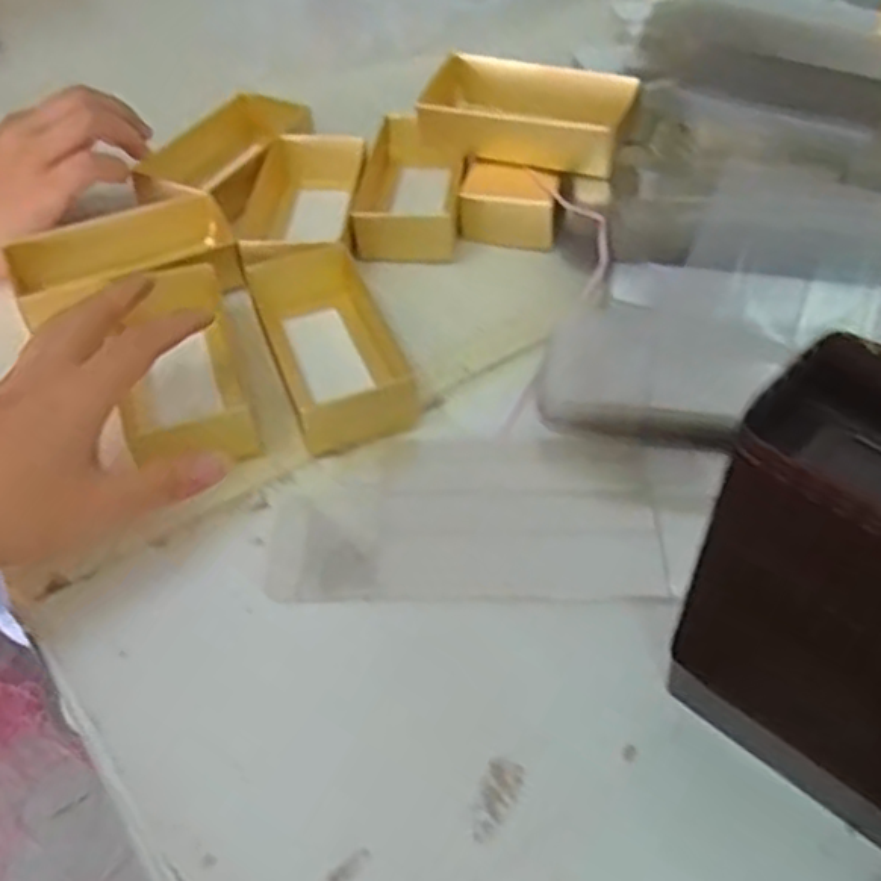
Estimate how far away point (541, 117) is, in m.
0.519
